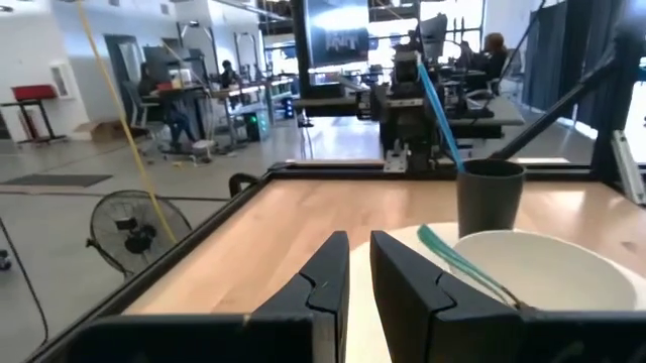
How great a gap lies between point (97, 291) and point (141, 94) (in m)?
3.429

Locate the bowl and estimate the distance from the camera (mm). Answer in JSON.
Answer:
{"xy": [546, 267], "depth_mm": 339}

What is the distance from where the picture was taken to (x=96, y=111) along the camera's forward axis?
5.461m

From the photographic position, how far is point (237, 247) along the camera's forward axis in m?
0.523

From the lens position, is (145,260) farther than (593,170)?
Yes

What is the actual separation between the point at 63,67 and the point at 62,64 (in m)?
0.045

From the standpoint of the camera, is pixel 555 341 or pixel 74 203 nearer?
pixel 555 341

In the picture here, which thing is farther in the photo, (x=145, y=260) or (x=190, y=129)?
(x=190, y=129)

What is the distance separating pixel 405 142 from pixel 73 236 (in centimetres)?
288.1

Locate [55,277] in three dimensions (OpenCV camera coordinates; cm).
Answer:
(-170.2, 58.3, 203.4)

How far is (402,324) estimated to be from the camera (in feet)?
0.247

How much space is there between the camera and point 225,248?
1.715 feet

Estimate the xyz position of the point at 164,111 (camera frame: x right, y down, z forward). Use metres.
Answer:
(-2.269, -1.035, 4.564)

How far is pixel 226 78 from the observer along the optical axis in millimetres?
4882

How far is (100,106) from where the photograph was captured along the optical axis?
17.981 feet

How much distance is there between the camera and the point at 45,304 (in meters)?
1.787

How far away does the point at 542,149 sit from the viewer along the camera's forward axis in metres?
3.140

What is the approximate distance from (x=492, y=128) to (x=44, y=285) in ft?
8.307
